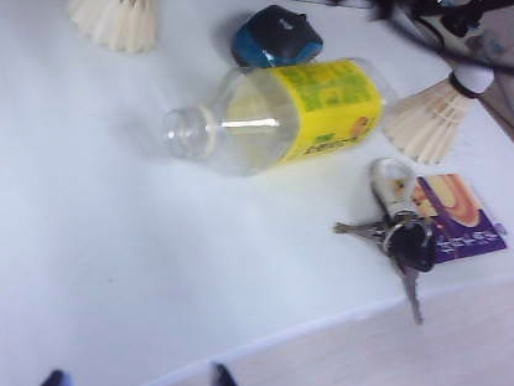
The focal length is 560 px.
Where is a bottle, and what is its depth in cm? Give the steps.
Position in the image: (270, 116)
Opposite edges: (266, 68), (291, 160)
Size in the image = √((291 − 266)² + (160 − 68)²) = 95 px
True size ≈ 6.0 cm
Depth = focal length × true size / size in the image = 560 × 6.0 / 95 = 35.4 cm
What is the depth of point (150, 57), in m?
0.40
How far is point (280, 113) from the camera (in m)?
0.33
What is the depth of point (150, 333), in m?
0.27
